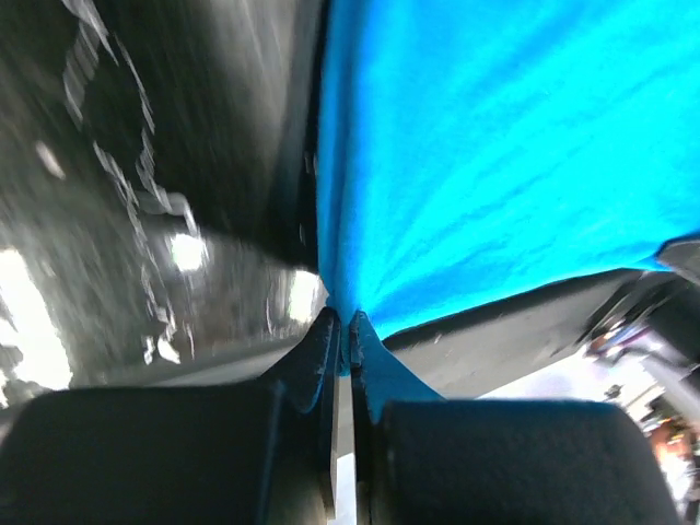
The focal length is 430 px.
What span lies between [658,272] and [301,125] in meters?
0.374

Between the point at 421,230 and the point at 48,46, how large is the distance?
0.111 metres

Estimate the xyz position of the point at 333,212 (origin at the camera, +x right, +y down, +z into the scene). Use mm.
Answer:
(-6, -16, 128)

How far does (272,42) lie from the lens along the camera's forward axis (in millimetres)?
93

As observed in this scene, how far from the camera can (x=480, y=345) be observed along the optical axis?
0.287m

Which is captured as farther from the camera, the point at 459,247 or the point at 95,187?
the point at 459,247

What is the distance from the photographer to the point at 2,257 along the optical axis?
0.097 m

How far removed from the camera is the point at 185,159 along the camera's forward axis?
0.334 ft

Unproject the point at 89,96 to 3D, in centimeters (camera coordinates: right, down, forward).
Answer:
(-5.2, -3.4, 8.4)

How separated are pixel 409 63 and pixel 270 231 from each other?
0.061 m

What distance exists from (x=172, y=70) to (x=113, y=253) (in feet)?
0.164

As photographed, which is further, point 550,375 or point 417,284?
point 550,375

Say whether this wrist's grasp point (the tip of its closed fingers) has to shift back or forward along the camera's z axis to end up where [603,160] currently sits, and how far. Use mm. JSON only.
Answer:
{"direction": "forward", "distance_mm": 26}

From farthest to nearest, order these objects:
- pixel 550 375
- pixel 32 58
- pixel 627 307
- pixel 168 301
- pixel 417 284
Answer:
pixel 550 375, pixel 627 307, pixel 417 284, pixel 168 301, pixel 32 58

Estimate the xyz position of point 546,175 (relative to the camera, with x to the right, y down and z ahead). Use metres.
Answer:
(0.075, -0.035, 0.164)

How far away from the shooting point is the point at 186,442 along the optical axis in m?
0.035

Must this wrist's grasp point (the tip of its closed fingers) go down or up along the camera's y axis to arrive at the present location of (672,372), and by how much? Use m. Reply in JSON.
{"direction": "down", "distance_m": 0.077}

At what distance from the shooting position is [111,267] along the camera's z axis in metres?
0.112

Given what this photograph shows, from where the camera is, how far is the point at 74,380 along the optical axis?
134 mm

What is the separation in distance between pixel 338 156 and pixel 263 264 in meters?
0.044

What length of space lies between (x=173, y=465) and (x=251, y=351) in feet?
0.459

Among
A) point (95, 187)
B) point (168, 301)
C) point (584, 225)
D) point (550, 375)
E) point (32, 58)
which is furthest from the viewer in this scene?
point (550, 375)

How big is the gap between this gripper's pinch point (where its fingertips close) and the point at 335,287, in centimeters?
1.6

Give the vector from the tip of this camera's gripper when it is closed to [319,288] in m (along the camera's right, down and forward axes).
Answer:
(-0.010, -0.011, 0.014)

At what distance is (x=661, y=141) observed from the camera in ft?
0.602

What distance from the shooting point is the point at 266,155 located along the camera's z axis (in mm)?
112

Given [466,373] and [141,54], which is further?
[466,373]
